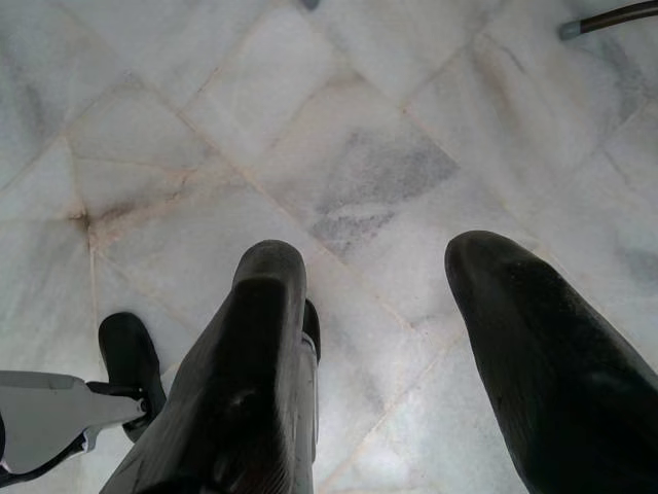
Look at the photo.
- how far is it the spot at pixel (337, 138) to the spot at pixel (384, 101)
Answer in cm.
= 9.8
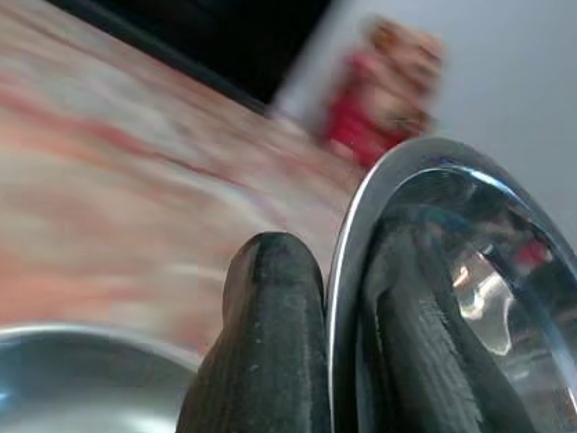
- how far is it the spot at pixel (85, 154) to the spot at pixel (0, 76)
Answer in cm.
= 11.6
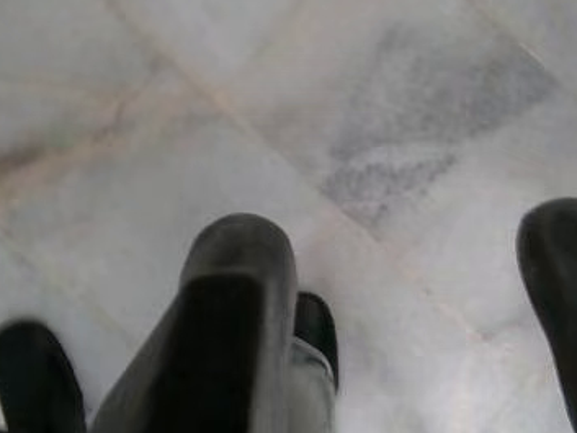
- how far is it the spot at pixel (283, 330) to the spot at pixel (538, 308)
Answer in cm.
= 3.9
